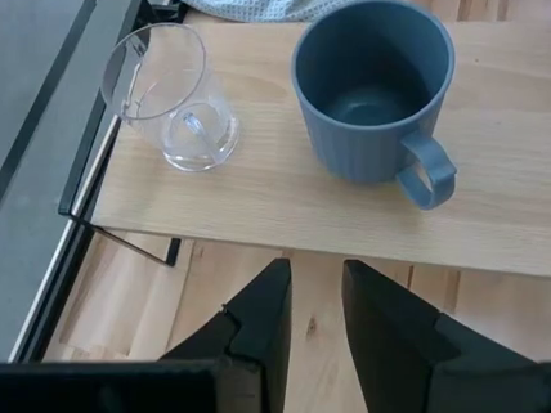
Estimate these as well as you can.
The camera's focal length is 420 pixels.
Q: Let me know the depth of the spot at pixel (227,408). Round it. Tell me briefly.
A: About 0.04 m from the camera.
Q: The spot at pixel (290,122) and the spot at pixel (66,366): distance? Round it. Tell me briefly.
A: Somewhere around 0.30 m.
Q: The spot at pixel (66,366) closer than 0.075 m to the lens? Answer yes or no.
A: yes
Q: Is the spot at pixel (13,245) farther from the camera than the spot at pixel (77,287), or is it the other way around? Answer in a sentence.
A: I'd go with the spot at pixel (13,245).
Q: the spot at pixel (403,293) or the spot at pixel (316,336) nearer to camera
Answer in a sentence.
A: It looks like the spot at pixel (403,293) is nearer.
Q: How far into the scene is the spot at pixel (290,122), counting from the camera? Round it. Tell me briefly.
A: About 0.32 m from the camera.
